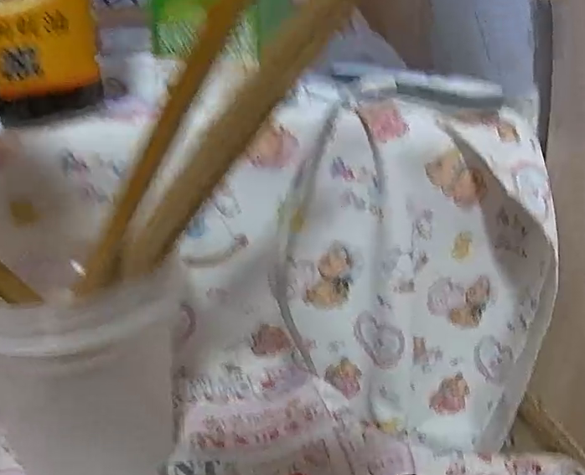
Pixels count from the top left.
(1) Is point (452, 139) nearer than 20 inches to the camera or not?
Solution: yes
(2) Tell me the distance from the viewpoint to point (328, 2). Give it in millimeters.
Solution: roughly 94 millimeters
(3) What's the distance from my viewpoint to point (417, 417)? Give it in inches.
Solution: roughly 13.9 inches
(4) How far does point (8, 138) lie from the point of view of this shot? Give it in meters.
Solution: roughly 0.211 meters
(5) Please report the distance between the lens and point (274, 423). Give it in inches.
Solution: roughly 9.7 inches
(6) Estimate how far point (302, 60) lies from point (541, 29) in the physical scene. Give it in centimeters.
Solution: roughly 24.0 centimeters
